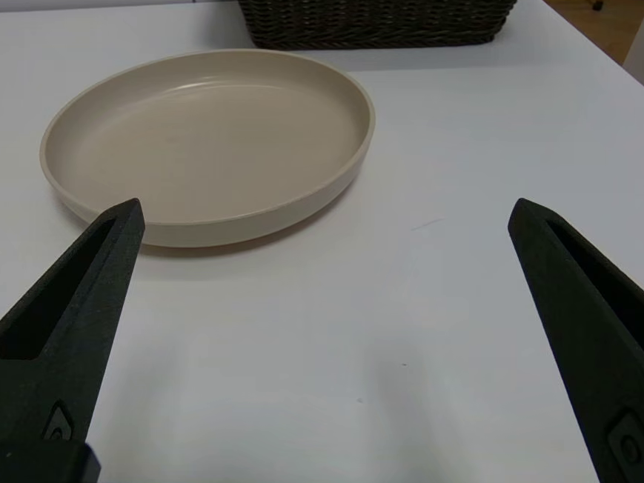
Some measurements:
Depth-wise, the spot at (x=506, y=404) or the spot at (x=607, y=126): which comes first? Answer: spot at (x=506, y=404)
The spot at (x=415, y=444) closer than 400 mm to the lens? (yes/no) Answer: Yes.
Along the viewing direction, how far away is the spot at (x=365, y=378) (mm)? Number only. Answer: 207
